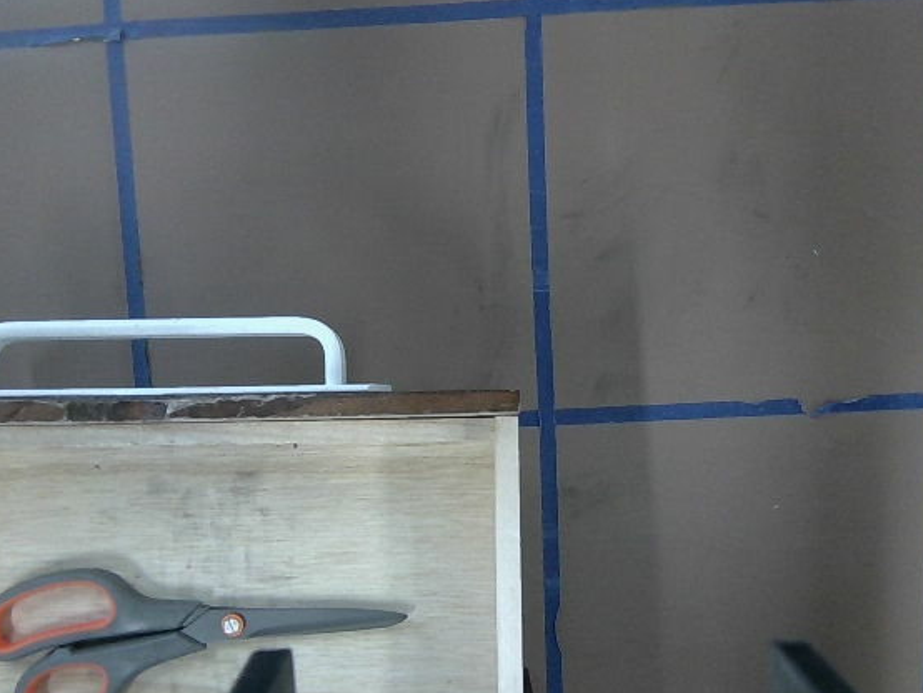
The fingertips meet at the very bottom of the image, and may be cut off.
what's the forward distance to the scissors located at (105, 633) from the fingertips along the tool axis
0.195 meters
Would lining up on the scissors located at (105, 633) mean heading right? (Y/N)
N
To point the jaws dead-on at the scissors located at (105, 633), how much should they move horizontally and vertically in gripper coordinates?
left by 0.182 meters; down by 0.081 meters
